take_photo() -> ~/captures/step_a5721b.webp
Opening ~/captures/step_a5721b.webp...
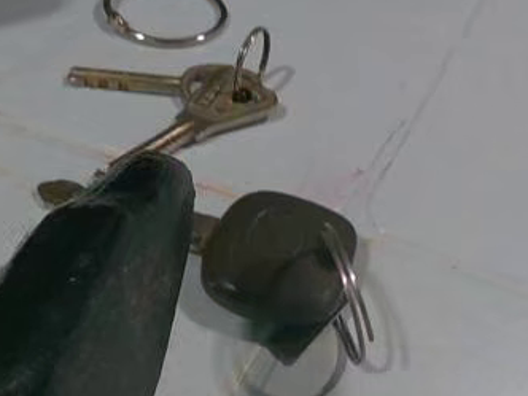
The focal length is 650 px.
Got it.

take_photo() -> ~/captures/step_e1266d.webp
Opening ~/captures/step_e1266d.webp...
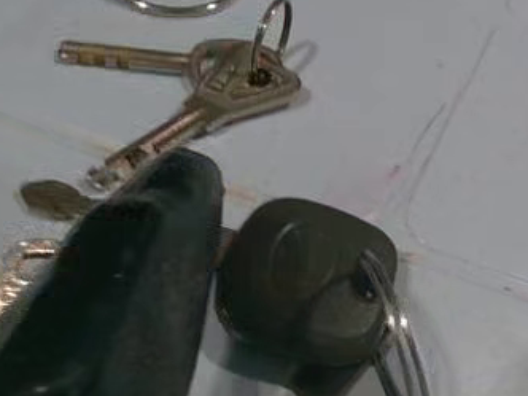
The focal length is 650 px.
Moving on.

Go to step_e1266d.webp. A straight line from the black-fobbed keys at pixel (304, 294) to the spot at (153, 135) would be 5.4 cm long.
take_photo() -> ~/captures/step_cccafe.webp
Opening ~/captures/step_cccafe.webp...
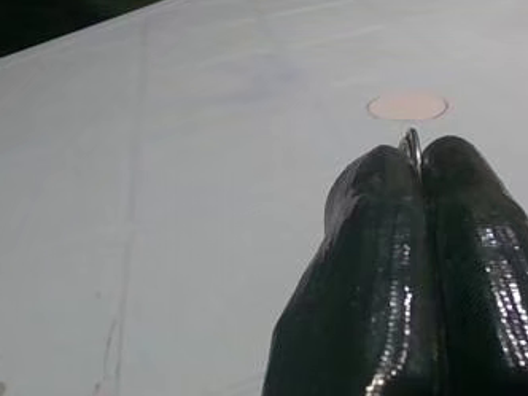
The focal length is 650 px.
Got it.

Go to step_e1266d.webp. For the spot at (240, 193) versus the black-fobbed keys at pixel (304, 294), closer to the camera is the black-fobbed keys at pixel (304, 294).
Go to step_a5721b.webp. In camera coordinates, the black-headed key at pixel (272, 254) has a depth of 14.6 cm.
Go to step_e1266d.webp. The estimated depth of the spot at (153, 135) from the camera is 14.8 cm.
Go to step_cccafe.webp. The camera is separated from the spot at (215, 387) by 21.2 cm.
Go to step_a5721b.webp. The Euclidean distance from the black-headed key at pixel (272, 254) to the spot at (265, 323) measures 1.5 cm.
